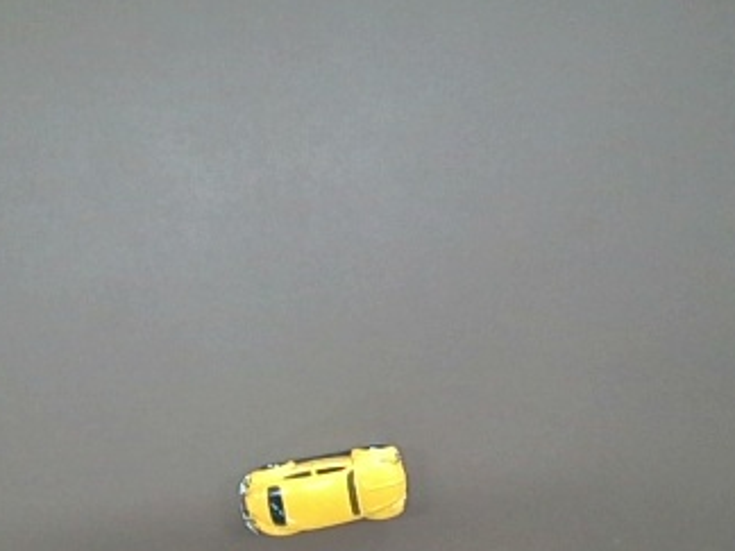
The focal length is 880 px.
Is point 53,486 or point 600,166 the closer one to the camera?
point 53,486

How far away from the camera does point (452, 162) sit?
60.1 centimetres

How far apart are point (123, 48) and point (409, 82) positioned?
0.187 meters

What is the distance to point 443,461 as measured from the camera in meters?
0.594

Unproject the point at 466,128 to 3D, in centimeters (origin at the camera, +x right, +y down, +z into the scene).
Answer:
(6.3, -9.5, 60.3)

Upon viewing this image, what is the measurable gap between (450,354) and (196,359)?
0.170 m

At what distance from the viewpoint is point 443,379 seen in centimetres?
59.6

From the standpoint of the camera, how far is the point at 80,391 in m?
0.563

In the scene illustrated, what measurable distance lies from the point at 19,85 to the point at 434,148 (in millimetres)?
273

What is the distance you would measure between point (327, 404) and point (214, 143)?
7.37 inches

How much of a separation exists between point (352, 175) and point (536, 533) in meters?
0.272

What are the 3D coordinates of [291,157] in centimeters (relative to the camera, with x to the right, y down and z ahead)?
(-5.1, -7.6, 58.8)

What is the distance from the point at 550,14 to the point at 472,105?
0.252 ft

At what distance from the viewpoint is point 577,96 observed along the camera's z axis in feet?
2.012

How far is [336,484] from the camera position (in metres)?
0.553

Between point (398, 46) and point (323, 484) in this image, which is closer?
point (323, 484)

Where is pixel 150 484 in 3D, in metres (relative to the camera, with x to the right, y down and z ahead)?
(-0.145, 0.139, 0.567)

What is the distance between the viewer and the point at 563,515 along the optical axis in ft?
1.978

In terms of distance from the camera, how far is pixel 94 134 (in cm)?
57.1

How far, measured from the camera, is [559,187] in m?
0.610
